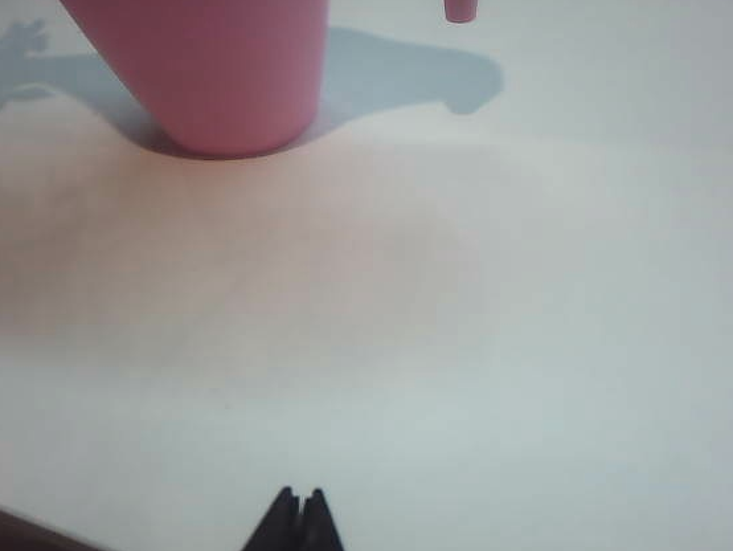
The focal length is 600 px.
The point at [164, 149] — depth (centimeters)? Close to 31.5 cm.
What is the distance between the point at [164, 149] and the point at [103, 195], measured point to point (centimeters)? That's roughly 4.1 cm.
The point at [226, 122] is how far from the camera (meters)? 0.274 m.
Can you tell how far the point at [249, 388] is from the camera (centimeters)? Roughly 20.6 cm.
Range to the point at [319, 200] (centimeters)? Around 27.0 cm.
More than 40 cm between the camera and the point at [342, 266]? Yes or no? No.
